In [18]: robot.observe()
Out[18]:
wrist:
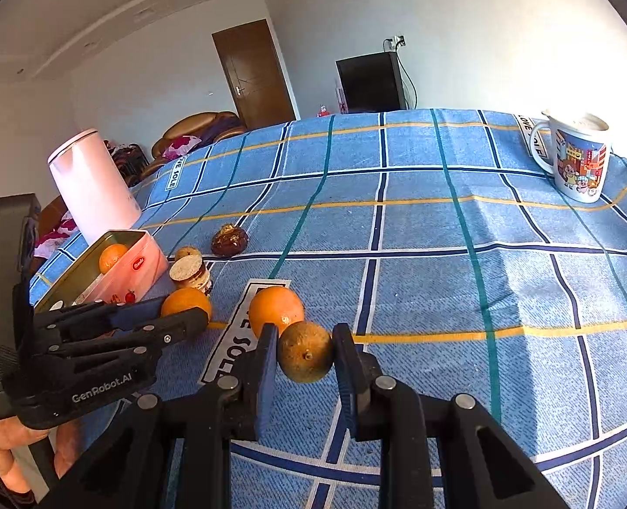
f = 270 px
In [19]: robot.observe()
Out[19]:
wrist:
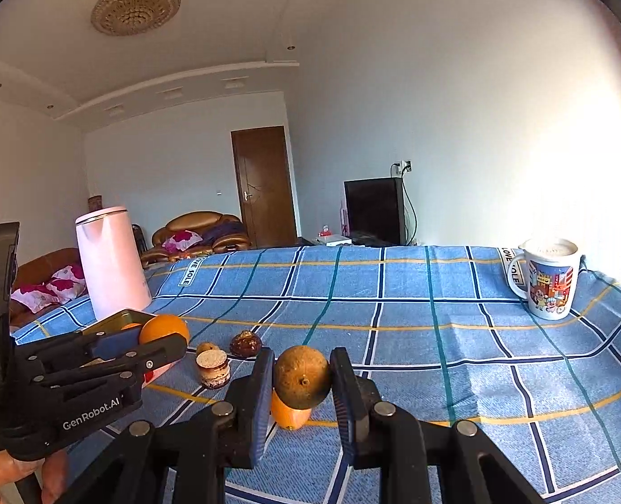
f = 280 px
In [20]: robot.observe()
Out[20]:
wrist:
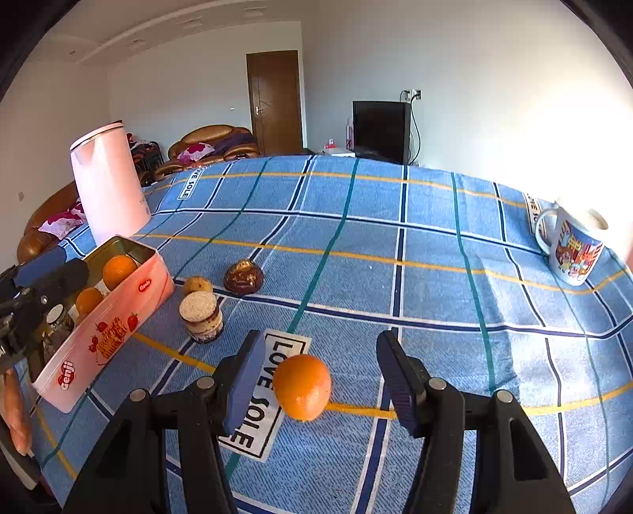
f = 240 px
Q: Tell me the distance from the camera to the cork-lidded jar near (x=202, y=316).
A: 16.2 cm.
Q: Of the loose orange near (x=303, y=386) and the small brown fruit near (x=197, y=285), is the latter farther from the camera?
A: Yes.
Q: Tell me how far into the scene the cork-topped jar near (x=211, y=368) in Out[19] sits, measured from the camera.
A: 23.5 cm.
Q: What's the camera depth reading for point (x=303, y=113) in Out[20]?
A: 365.8 cm.
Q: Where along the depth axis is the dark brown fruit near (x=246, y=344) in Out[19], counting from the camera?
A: 29.0 cm.
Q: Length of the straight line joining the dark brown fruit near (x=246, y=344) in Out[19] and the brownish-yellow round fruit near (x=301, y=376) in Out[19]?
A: 20.9 cm.
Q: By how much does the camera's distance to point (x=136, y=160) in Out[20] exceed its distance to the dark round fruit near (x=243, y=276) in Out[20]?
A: 242.6 cm.
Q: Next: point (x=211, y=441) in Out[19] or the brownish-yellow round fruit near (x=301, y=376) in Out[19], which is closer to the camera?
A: Point (x=211, y=441) in Out[19].
